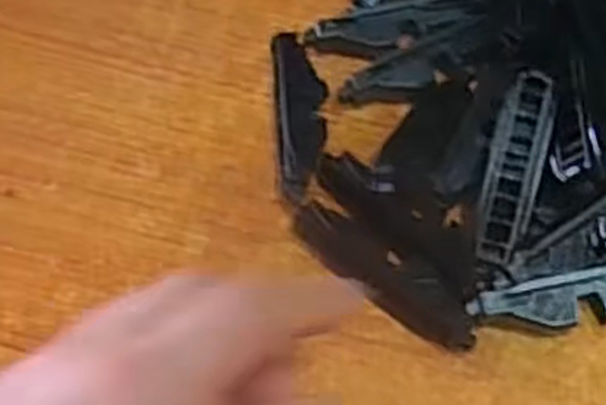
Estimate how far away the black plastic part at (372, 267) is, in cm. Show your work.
Edges: (294, 207), (475, 340)
Physical size: about 8.3 cm
Apparent size = sqrt((475 - 294)^2 + (340 - 207)^2) = 225 px
Focal length: about 990 px
Depth = focal length * physical size / apparent size = 990 * 8.3 / 225 = 36.5 cm
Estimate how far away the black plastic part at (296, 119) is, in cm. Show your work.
Edges: (289, 31), (297, 206)
Physical size: about 7.1 cm
Apparent size = sqrt((297 - 289)^2 + (206 - 31)^2) = 175 px
Depth = focal length * physical size / apparent size = 990 * 7.1 / 175 = 40.2 cm
